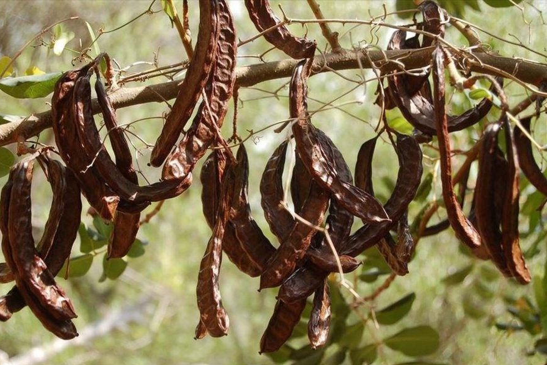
<question>The length of the brown seed pod @ 512,214 is what, in cm? Format: JSON</question>
<answer>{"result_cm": 13}</answer>
<question>How long is the carob pod @ 215,259 at its longest point, in cm? Format: JSON</question>
<answer>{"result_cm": 14}</answer>
<question>Give me the longest visible dimension of the curved seed pod @ 445,160. Answer in cm. Format: JSON</question>
<answer>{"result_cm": 15}</answer>
<question>I'm wondering how far the carob pod @ 215,259 is from the curved seed pod @ 445,160. Answer in cm. Format: JSON</question>
<answer>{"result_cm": 19}</answer>
